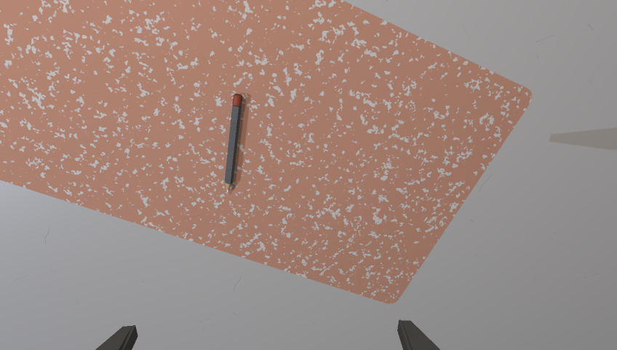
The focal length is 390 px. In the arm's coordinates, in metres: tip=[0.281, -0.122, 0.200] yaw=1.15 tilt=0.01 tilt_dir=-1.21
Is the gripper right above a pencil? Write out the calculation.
Pencil: pixel (233, 139)
Spot straight below the gripper: (284, 134)
Error right in the image ≈ -0.044 m
Error up in the image ≈ -0.003 m
Image right, in the arm's axes = (cos(yaw), sin(yaw)) = (cos(1.15), sin(1.15)) = (0.408, 0.913)
Image up, in the arm's axes = (-sin(yaw), cos(yaw)) = (-0.913, 0.408)
Move = error right × image right + error up × image up = -0.044 × (0.408, 0.913) + (-0.003) × (-0.913, 0.408) = (-0.015, -0.041) m
Goal = tip + move = (0.281, -0.122) + (-0.015, -0.041) = (0.266, -0.163) m
Distance to move = √((-0.015)² + (-0.041)²) = 0.044 m
Lined up (within 0.02 m)? 0.044 ≥ 0.02, so no
